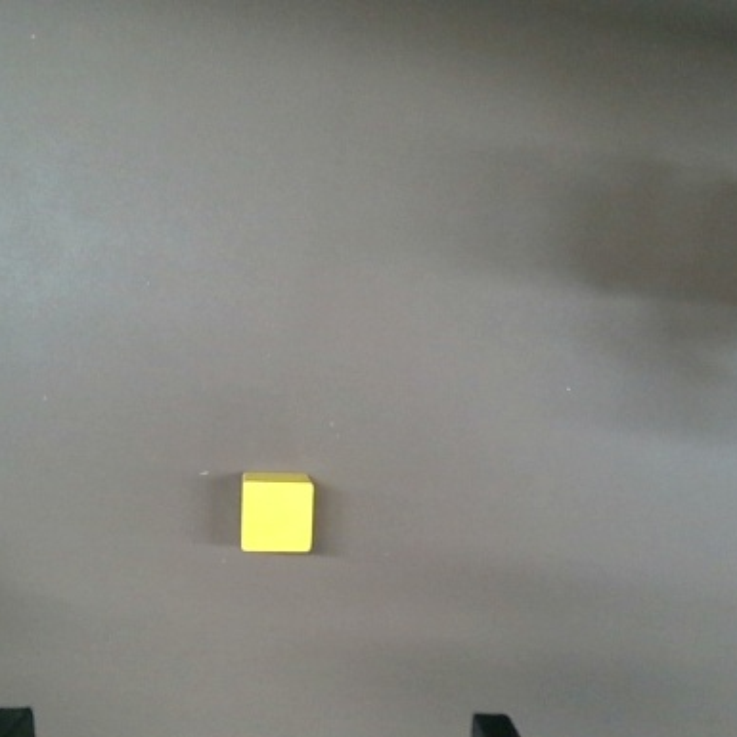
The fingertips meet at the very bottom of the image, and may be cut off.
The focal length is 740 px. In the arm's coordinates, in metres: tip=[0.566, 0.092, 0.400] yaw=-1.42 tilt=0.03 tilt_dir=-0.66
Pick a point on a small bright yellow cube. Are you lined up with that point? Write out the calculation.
Small bright yellow cube: pixel (276, 498)
Going straight down, the gripper lands at: (276, 501)
Error right in the image ≈ 0.000 m
Error up in the image ≈ 0.002 m
Image right, in the arm's axes = (cos(yaw), sin(yaw)) = (cos(-1.42), sin(-1.42)) = (0.150, -0.989)
Image up, in the arm's axes = (-sin(yaw), cos(yaw)) = (0.989, 0.150)
Move = error right · image right + error up · image up = 0.000 · (0.150, -0.989) + 0.002 · (0.989, 0.150) = (0.002, 0.000) m
Goal = tip + move = (0.566, 0.092) + (0.002, 0.000) = (0.568, 0.092) m
Length of the move = √(0.002² + 0.000²) = 0.002 m
Lined up (within 0.02 m)? 0.002 < 0.02, so yes
